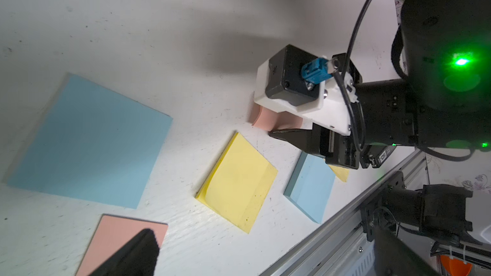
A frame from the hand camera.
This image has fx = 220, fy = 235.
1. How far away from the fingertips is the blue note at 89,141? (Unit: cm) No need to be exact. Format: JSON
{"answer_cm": 15}
